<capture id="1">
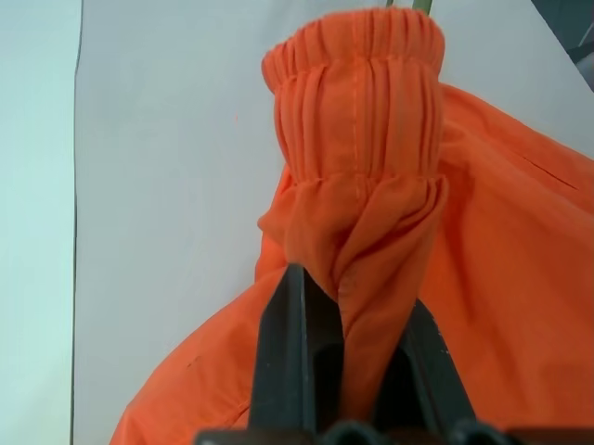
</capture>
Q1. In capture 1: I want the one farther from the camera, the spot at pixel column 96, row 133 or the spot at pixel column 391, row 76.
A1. the spot at pixel column 96, row 133

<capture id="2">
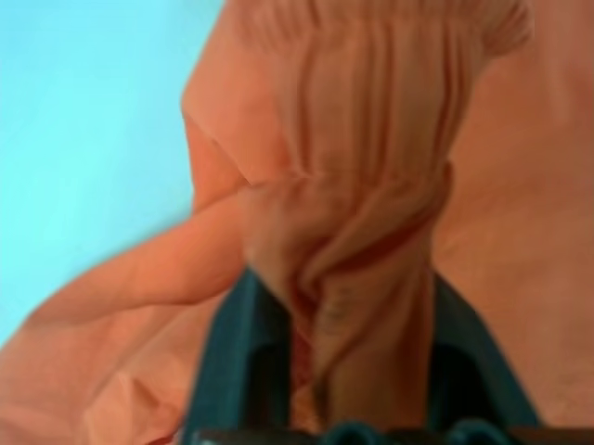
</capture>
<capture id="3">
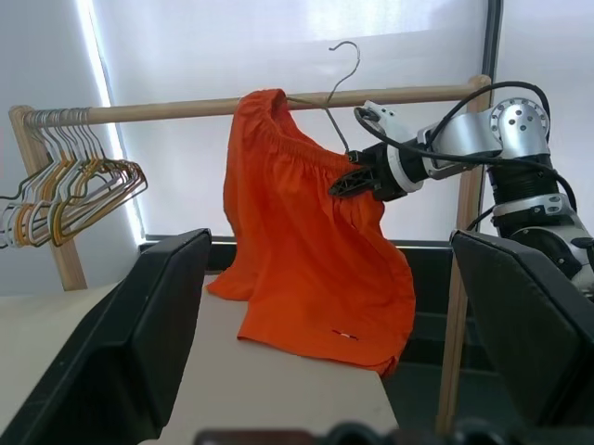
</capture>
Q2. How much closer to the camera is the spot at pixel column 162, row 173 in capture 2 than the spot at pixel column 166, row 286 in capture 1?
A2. 7.5 cm

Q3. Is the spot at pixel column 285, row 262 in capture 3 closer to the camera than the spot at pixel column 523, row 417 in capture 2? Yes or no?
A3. no

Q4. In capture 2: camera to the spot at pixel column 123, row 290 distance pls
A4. roughly 17.1 cm

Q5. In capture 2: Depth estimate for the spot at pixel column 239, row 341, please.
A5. roughly 6.3 cm

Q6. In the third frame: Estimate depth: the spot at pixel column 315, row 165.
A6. roughly 53.5 cm

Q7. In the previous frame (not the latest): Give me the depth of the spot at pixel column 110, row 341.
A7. roughly 16.1 cm

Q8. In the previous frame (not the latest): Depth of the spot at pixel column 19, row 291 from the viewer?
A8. roughly 20.3 cm

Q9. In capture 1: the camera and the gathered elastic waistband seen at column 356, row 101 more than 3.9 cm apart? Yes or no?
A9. yes

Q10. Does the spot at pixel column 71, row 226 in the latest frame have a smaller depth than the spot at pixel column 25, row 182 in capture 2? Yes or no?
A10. no

